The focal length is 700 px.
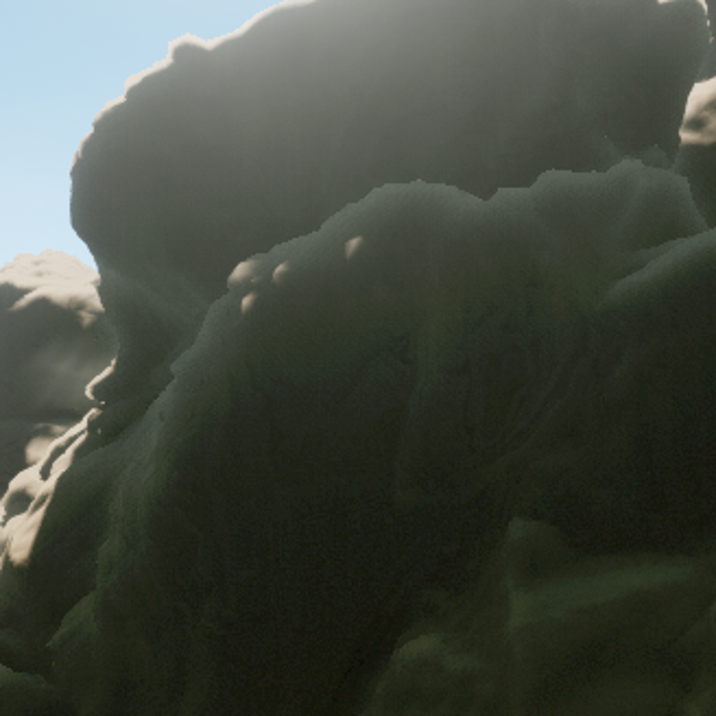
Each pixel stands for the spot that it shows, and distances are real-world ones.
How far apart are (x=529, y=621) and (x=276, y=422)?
10.6 meters

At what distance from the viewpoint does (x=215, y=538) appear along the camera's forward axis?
81.8 ft

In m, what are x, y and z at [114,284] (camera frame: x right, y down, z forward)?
(-19.13, -6.37, 59.42)

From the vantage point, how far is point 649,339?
913 inches

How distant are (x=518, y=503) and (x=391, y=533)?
4.91m

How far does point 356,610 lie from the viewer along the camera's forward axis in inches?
1058

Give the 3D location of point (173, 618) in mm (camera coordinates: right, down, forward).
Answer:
(-6101, 8678, 27539)

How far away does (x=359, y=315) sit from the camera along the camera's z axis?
25.1 m

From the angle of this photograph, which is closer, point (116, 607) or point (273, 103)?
point (116, 607)

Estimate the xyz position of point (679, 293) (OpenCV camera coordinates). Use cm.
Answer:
(1116, -219, 2290)

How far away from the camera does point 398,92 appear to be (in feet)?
131

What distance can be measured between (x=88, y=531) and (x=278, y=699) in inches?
855

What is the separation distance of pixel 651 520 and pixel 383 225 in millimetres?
13251

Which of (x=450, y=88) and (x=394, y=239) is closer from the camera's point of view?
(x=394, y=239)

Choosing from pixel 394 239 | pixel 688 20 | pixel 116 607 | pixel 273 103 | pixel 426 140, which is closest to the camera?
pixel 394 239

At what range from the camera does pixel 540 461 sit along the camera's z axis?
24664 millimetres

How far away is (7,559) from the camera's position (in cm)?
4946

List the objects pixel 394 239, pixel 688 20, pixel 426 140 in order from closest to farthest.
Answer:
pixel 394 239 < pixel 426 140 < pixel 688 20

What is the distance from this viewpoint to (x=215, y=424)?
82.5ft

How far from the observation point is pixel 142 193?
48.0 metres

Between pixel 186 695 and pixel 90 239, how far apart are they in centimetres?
3512

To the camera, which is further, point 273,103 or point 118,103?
point 118,103

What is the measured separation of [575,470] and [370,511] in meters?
7.33
